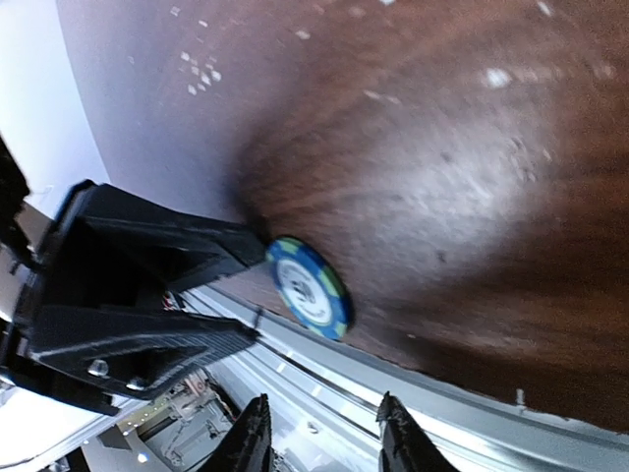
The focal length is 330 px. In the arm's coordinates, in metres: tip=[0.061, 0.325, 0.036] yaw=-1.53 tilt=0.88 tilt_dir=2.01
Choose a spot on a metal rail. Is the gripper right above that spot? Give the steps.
Metal rail: pixel (453, 397)
Where the gripper would land: (379, 364)
Offset right in the picture ≈ 0.027 m
Offset up in the picture ≈ 0.012 m, ignoring height (the point only appears below the landing spot because of the viewpoint)
Picture right, in the arm's axes = (cos(yaw), sin(yaw)) = (cos(-1.53), sin(-1.53)) = (0.041, -0.999)
Picture up, in the arm's axes = (-sin(yaw), cos(yaw)) = (0.999, 0.041)
Move = offset right * picture right + offset up * picture up = 0.027 * (0.041, -0.999) + 0.012 * (0.999, 0.041) = (0.013, -0.026) m
Goal = tip + move = (0.061, 0.325) + (0.013, -0.026) = (0.074, 0.299) m
Distance to move = sqrt(0.013^2 + (-0.026)^2) = 0.029 m
Lined up (within 0.02 m)? 0.029 >= 0.02, so no
